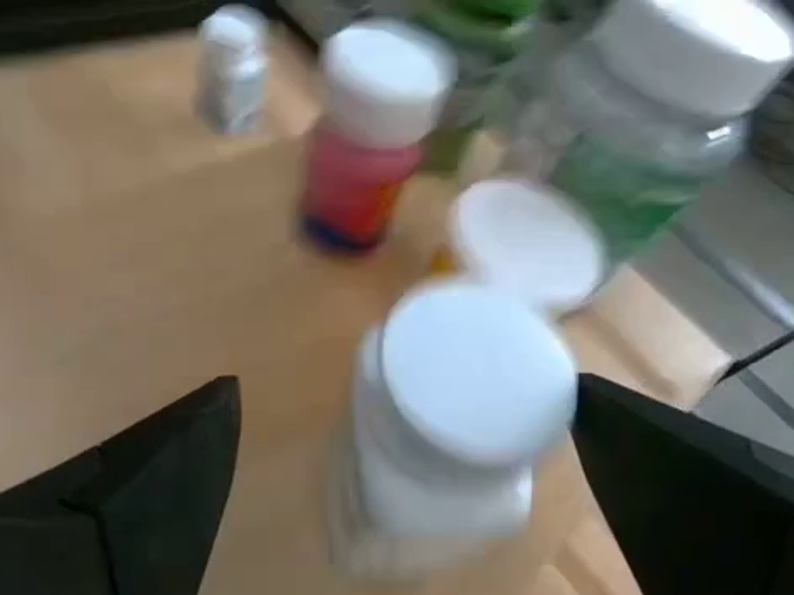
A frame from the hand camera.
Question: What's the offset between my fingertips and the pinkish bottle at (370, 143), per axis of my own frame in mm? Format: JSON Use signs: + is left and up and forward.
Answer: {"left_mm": 8, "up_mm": 43, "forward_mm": 82}

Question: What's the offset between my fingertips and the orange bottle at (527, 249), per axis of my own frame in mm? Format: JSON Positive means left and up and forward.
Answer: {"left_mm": -35, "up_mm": 17, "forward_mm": 51}

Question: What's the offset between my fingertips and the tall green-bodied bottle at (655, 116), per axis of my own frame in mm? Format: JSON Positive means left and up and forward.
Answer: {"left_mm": -73, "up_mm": 52, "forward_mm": 69}

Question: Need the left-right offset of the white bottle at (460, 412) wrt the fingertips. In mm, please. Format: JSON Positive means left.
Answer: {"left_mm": -7}

